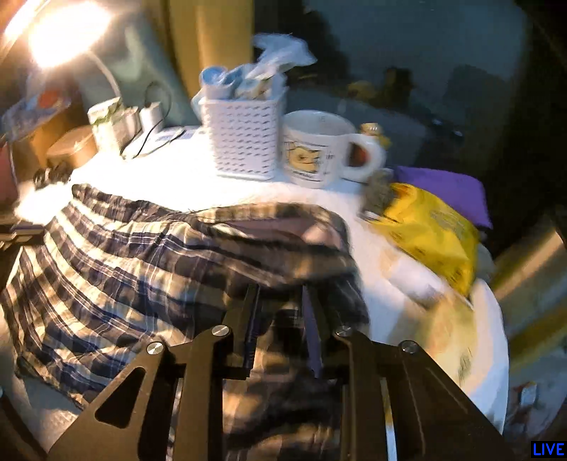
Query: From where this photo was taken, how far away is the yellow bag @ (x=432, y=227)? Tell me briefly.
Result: That's 17.4 centimetres.
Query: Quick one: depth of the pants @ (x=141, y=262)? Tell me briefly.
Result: About 16.9 centimetres from the camera.
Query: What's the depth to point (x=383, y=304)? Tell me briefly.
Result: It's 18.6 centimetres away.
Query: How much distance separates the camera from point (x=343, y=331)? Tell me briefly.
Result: Depth: 7.5 centimetres.
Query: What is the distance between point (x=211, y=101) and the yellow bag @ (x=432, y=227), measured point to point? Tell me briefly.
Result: Straight line: 27.6 centimetres.
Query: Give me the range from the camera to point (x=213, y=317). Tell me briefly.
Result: 14.2 centimetres, roughly.
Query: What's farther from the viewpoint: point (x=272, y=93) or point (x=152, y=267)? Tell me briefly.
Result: Point (x=272, y=93) sits farther back.
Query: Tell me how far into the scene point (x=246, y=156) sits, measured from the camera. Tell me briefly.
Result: Somewhere near 27.5 centimetres.
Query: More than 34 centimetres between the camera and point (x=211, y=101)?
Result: no
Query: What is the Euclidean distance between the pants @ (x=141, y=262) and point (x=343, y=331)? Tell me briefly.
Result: Best guess: 17.7 centimetres.
